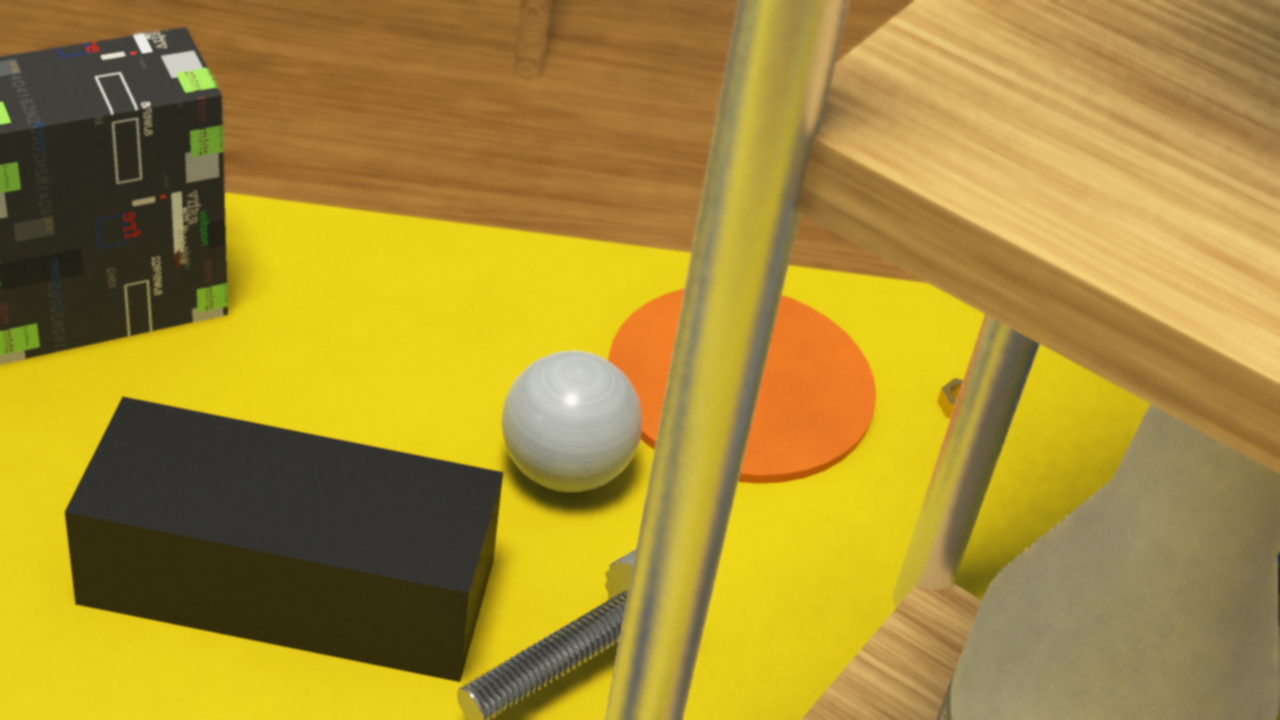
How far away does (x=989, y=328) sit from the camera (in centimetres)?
51.0

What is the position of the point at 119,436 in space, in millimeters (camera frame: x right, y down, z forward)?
(-144, 21, 547)

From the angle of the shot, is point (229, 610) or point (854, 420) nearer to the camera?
point (229, 610)

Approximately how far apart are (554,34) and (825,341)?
4.453ft

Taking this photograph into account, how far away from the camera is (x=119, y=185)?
588 millimetres

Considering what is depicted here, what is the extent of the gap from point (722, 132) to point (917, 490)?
34.2 centimetres

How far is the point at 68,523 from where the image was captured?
1.734 feet

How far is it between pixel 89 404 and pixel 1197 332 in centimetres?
41.4

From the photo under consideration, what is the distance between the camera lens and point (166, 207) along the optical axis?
0.601 metres

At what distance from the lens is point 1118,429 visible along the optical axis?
65.6cm

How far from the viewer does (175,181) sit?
596 mm

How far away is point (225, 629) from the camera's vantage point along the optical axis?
54.9 centimetres

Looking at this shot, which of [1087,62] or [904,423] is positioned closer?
[1087,62]

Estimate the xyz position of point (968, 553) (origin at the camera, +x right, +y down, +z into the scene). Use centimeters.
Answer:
(10.1, 6.0, 60.8)

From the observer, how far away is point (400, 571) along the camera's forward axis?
0.525 metres

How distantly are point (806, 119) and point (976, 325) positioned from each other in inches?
15.88
